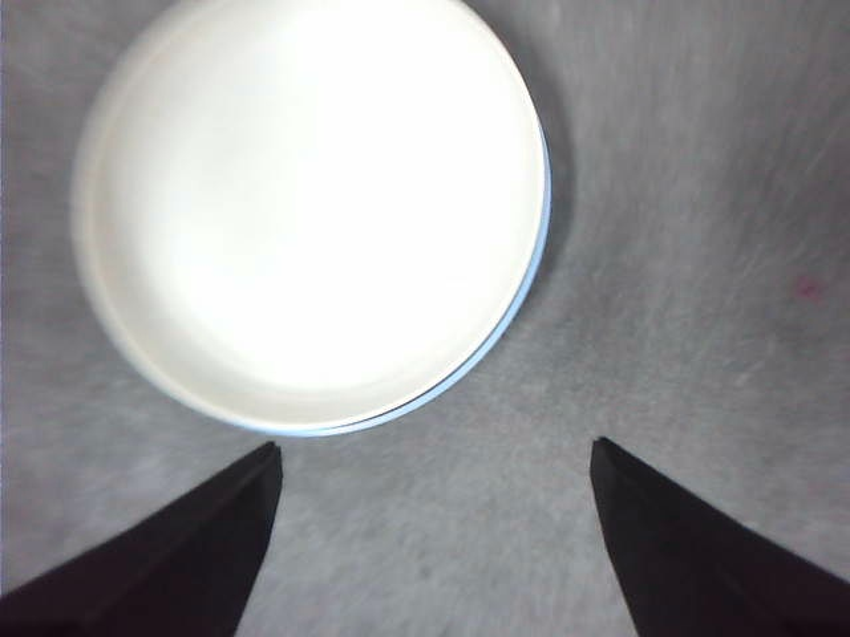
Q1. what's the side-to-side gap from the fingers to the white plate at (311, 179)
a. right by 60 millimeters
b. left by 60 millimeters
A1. b. left by 60 millimeters

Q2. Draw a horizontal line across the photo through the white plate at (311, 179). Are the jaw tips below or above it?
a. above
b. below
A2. b. below

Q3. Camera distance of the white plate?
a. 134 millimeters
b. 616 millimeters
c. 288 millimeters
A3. c. 288 millimeters

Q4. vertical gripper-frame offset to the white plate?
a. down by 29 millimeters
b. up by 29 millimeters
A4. b. up by 29 millimeters

